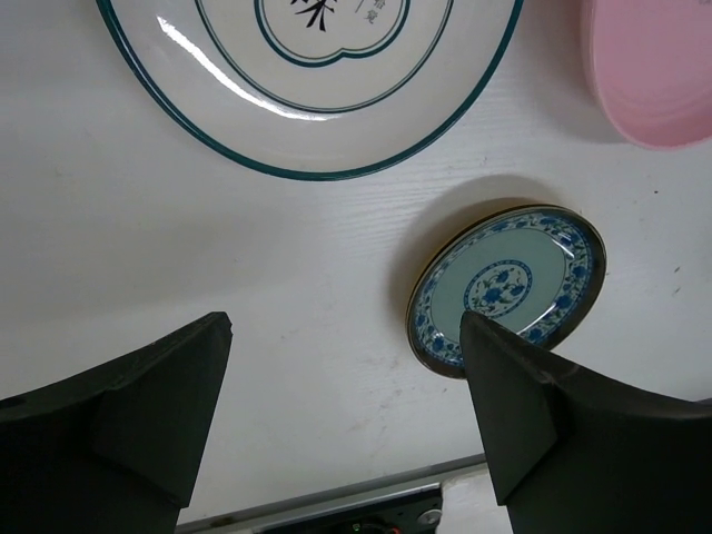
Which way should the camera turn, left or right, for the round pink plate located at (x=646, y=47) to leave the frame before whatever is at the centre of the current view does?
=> left
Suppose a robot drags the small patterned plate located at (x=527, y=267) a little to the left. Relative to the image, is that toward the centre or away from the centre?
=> toward the centre
